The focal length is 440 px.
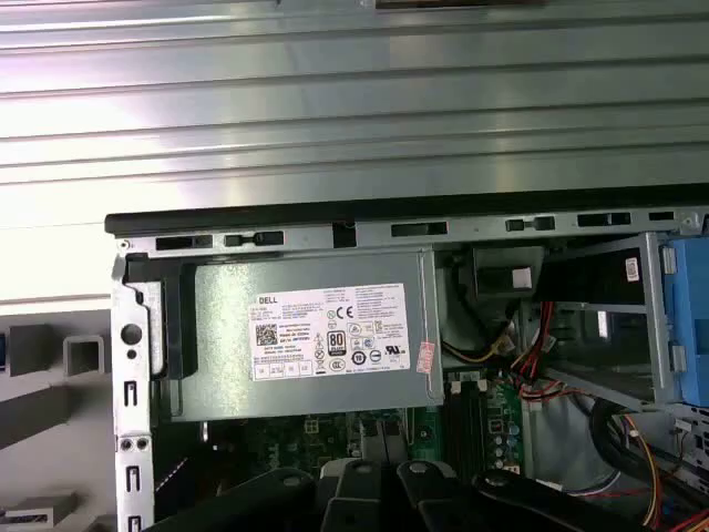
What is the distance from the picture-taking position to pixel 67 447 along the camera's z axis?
1.170 feet

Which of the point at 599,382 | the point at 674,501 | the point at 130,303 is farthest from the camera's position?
the point at 674,501

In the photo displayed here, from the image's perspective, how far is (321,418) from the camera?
1.141ft

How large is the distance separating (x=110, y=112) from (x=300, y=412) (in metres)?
0.325

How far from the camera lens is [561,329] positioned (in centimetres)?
36.1

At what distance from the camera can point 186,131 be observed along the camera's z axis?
1.246ft

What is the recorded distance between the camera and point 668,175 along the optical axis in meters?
0.391

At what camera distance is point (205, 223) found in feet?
0.674

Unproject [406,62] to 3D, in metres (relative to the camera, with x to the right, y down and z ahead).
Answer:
(0.046, -0.187, 0.388)

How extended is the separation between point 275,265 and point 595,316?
0.945 ft

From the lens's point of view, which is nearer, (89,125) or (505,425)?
(505,425)

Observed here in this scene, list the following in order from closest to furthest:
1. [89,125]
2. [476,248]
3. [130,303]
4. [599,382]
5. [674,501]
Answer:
[130,303], [476,248], [599,382], [674,501], [89,125]

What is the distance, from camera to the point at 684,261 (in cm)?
21.1

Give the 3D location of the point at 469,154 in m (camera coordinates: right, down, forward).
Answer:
(0.101, -0.104, 0.386)

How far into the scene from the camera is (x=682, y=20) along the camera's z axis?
0.398 metres

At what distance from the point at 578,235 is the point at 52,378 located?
404 mm

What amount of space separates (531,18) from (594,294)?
274mm

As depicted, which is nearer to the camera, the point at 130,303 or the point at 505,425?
the point at 130,303

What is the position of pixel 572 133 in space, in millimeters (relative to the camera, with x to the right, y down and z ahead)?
(195, -124, 390)

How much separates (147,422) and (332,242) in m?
0.118

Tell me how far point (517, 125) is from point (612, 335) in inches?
7.80

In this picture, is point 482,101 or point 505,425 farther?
point 482,101

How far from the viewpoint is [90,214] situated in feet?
1.225
